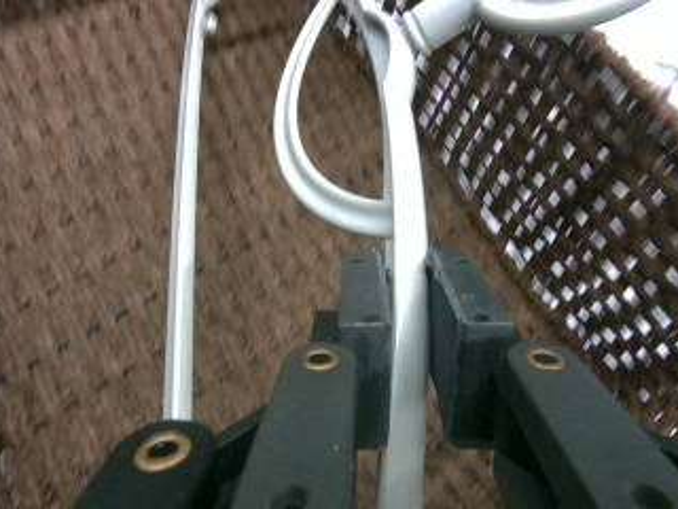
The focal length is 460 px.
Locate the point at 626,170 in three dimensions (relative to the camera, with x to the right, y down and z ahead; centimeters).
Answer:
(11.3, -3.3, 17.3)

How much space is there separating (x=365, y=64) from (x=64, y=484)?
25.4cm

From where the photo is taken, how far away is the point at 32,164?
0.724ft

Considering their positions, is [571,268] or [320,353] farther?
[571,268]

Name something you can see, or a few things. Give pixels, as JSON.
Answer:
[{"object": "grey hanger", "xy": [399, 242]}]

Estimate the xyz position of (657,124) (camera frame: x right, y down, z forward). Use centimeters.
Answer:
(11.3, -4.6, 15.5)

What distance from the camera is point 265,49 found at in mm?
274

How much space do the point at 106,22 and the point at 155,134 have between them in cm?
7.8

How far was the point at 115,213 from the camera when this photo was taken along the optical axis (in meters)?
0.219

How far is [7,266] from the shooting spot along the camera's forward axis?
20.2 centimetres

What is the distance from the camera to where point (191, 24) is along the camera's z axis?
10.33 inches

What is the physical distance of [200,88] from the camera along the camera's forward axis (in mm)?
253

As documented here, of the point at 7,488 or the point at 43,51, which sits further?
the point at 43,51

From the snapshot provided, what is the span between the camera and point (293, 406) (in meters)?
0.061

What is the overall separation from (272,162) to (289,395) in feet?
0.644

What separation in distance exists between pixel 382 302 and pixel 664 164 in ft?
0.456

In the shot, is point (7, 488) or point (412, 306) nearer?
point (412, 306)

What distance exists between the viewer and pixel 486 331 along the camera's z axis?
7.5 centimetres
